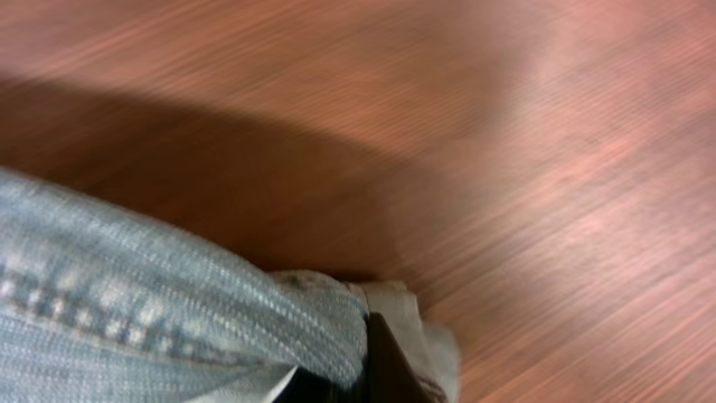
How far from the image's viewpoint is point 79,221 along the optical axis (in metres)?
0.142

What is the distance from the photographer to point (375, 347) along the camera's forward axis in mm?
73

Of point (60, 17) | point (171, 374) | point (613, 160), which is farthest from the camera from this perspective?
point (613, 160)

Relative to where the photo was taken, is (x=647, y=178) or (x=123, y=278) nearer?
(x=123, y=278)

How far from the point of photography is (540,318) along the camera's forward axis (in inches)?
7.81

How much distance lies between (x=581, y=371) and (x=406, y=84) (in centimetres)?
19.2

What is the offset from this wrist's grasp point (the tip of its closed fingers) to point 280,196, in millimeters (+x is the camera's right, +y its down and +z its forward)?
(-33, -36, 62)

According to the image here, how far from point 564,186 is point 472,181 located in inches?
2.15

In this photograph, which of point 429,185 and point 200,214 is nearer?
point 200,214

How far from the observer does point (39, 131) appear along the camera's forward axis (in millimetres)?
133

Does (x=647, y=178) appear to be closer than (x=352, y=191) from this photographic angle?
No

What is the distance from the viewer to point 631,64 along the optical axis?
0.192 m

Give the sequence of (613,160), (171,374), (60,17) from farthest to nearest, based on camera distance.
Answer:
(613,160) → (171,374) → (60,17)

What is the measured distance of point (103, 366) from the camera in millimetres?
150

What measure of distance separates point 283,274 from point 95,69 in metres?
0.107

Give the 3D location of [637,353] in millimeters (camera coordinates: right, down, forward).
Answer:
(170, 92, 219)

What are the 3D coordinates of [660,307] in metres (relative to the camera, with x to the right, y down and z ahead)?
(0.184, 0.064, 0.219)

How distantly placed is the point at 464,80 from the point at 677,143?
0.140 m

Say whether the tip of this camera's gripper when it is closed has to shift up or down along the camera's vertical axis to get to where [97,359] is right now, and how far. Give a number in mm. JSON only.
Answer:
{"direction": "down", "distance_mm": 32}

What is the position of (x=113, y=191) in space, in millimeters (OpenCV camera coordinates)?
(-96, -4, 141)

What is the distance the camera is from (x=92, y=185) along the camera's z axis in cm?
13.9

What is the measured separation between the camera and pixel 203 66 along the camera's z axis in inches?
5.64

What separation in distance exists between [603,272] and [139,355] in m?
0.239

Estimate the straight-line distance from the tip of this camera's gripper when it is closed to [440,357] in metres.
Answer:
0.101

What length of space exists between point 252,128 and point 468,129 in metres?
0.099

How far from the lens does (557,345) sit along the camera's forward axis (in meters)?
0.204

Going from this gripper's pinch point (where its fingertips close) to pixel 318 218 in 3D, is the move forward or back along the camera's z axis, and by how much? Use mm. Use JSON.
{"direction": "forward", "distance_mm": 67}
